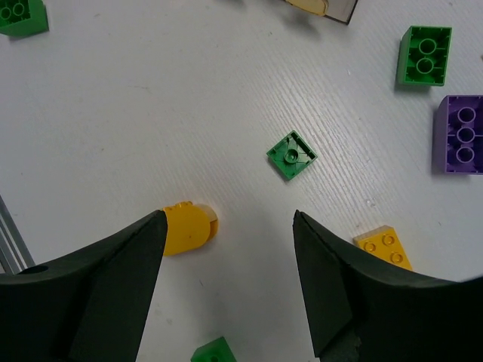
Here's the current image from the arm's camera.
If this photo were mirrored left-to-right, would the small square green brick at column 216, row 351 then appear to the left of the yellow-orange rectangular lego at column 381, row 243?

no

Which direction, left or right, do you sweep the green rectangular brick at column 23, row 16 to get it farther from the gripper, as the camera sees it?

left

Suppose a robot labels objects in order along a horizontal pass, and the small square green brick at column 216, row 351 gets a later label than the yellow-orange rectangular lego at column 381, row 243. Did it start at the right or left?

right

Would the horizontal pixel coordinate of the centre be smaller than that of the green lego at column 425, row 44?

yes

If the purple lego at column 458, row 126 stays put and the green rectangular brick at column 23, row 16 is nudged so they touch, which way is the green rectangular brick at column 23, row 16 nudged, left or right, as the camera sees it?

right

